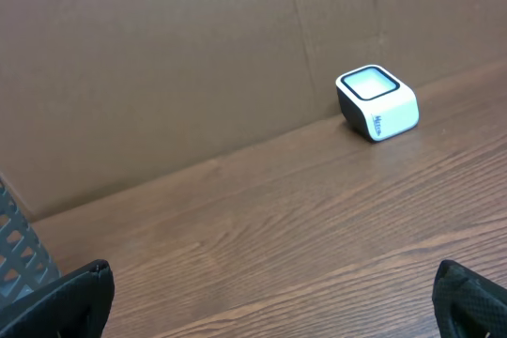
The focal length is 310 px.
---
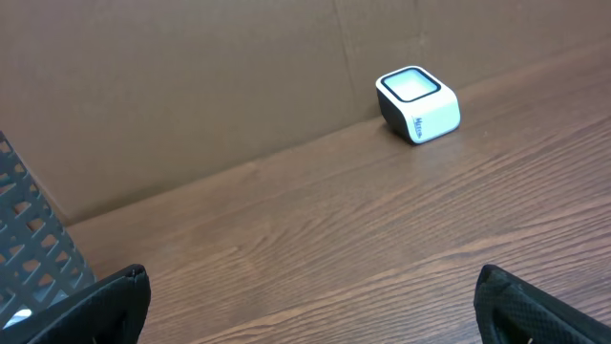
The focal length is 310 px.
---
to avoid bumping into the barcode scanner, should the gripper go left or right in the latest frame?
left
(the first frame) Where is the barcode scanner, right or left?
right
